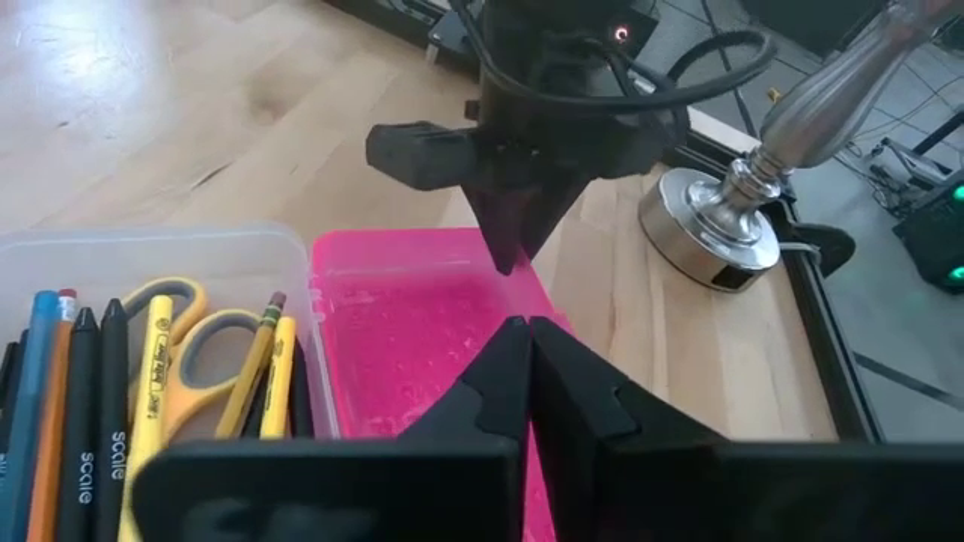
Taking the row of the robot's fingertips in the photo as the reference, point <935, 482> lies below it.
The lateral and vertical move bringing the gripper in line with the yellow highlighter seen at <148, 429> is 145 millimeters left and 74 millimeters down.
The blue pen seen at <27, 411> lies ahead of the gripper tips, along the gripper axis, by 60 millimeters.
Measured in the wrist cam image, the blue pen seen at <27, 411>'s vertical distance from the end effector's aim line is 61 millimeters down.
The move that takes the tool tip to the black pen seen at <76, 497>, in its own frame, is 156 millimeters left, 81 millimeters down and 38 millimeters forward.
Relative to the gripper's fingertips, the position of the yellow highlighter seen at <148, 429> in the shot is lower.
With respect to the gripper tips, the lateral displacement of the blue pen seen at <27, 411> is 186 millimeters left.
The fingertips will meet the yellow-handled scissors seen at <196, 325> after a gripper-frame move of 146 millimeters left, 50 millimeters down and 111 millimeters forward.
